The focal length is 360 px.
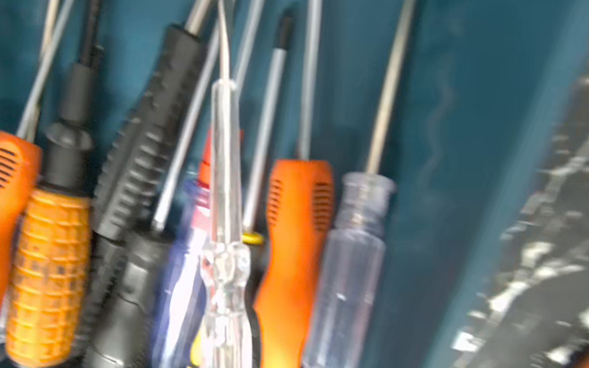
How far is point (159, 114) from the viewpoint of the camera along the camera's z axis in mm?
123

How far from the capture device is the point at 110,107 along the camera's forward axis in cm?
14.9

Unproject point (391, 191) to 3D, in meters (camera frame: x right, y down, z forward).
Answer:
(0.031, 0.004, 0.129)

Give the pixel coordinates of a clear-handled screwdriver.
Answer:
[224,346]

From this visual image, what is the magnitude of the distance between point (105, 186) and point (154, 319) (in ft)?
0.178

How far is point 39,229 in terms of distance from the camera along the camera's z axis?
0.377 feet

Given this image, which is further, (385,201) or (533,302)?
(533,302)

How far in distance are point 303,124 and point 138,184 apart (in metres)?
0.065

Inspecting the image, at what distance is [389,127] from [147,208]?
0.095 metres

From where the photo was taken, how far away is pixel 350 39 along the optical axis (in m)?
0.145

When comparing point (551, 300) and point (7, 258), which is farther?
point (551, 300)

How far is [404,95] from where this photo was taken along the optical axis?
14.2 cm

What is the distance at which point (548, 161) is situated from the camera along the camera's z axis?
0.487ft

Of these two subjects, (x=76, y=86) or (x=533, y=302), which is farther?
(x=533, y=302)

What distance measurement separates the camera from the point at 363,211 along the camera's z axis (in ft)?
0.400

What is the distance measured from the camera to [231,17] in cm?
13.9

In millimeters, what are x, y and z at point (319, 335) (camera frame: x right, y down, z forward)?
(8, 48, 118)

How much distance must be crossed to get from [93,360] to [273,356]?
0.077 meters
